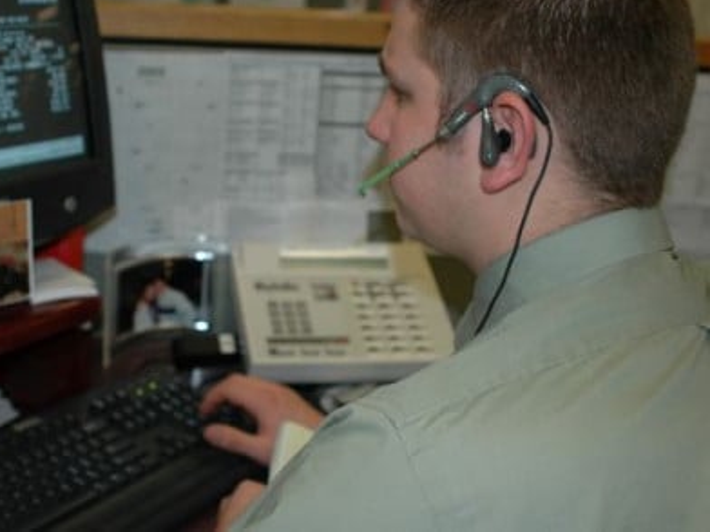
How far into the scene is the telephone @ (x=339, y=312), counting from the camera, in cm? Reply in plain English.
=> In this image, the depth of the telephone @ (x=339, y=312) is roughly 150.3 centimetres.
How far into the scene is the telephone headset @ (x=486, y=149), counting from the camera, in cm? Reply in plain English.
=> In this image, the depth of the telephone headset @ (x=486, y=149) is roughly 106.3 centimetres.
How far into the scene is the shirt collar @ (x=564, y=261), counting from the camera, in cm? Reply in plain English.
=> In this image, the depth of the shirt collar @ (x=564, y=261) is roughly 105.7 centimetres.
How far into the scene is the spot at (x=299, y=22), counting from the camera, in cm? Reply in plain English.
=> In this image, the depth of the spot at (x=299, y=22) is roughly 157.9 centimetres.
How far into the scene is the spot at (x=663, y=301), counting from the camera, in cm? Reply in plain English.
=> In this image, the depth of the spot at (x=663, y=301) is roughly 101.8 centimetres.
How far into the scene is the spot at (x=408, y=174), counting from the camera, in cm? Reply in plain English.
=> In this image, the depth of the spot at (x=408, y=174) is roughly 114.0 centimetres.
